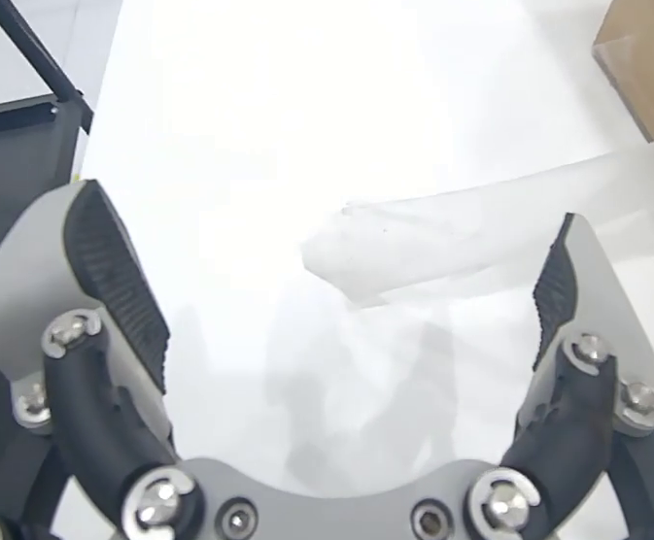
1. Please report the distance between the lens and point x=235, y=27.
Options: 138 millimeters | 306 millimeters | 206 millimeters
306 millimeters
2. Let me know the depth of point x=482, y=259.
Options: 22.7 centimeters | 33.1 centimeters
22.7 centimeters
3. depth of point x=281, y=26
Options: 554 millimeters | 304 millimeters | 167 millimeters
304 millimeters
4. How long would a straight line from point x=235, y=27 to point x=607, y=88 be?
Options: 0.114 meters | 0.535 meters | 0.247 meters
0.247 meters
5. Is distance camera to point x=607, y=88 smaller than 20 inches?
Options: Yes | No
Yes
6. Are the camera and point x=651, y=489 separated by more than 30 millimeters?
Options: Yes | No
Yes
